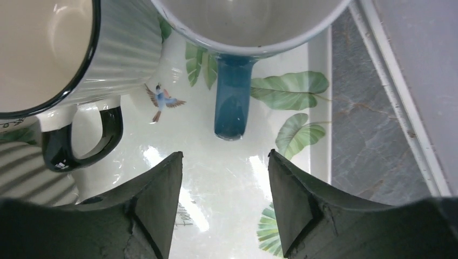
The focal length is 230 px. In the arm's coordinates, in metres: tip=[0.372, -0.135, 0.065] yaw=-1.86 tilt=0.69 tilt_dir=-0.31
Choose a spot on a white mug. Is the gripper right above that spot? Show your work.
White mug: pixel (248, 16)
Going straight down, the gripper lands at: (224, 138)
Offset right in the picture ≈ 0.017 m
Offset up in the picture ≈ 0.096 m
Picture right, in the arm's axes = (cos(yaw), sin(yaw)) = (cos(-1.86), sin(-1.86)) = (-0.285, -0.958)
Picture up, in the arm's axes = (-sin(yaw), cos(yaw)) = (0.958, -0.285)
Move = offset right × picture right + offset up × picture up = 0.017 × (-0.285, -0.958) + 0.096 × (0.958, -0.285) = (0.087, -0.044) m
Goal = tip + move = (0.372, -0.135) + (0.087, -0.044) = (0.459, -0.179) m
Distance to move = √(0.087² + (-0.044)²) = 0.097 m
Lined up (within 0.02 m)? 0.097 ≥ 0.02, so no
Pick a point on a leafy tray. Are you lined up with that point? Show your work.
Leafy tray: pixel (205, 134)
Going straight down, the gripper lands at: (224, 138)
Offset right in the picture ≈ -0.017 m
Offset up in the picture ≈ 0.004 m
Picture right, in the arm's axes = (cos(yaw), sin(yaw)) = (cos(-1.86), sin(-1.86)) = (-0.285, -0.958)
Picture up, in the arm's axes = (-sin(yaw), cos(yaw)) = (0.958, -0.285)
Move = offset right × picture right + offset up × picture up = -0.017 × (-0.285, -0.958) + 0.004 × (0.958, -0.285) = (0.009, 0.015) m
Goal = tip + move = (0.372, -0.135) + (0.009, 0.015) = (0.381, -0.120) m
Distance to move = √(0.009² + 0.015²) = 0.017 m
Lined up (within 0.02 m)? 0.017 < 0.02, so yes
